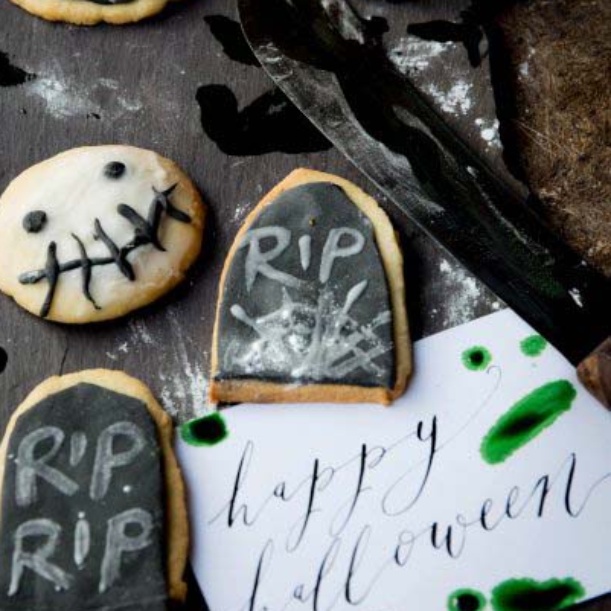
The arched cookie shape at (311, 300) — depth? ~49.4 cm
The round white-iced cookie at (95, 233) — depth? ~50.6 cm
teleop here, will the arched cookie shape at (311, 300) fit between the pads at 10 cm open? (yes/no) yes
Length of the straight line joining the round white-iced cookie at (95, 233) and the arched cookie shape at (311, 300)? ~7.3 cm
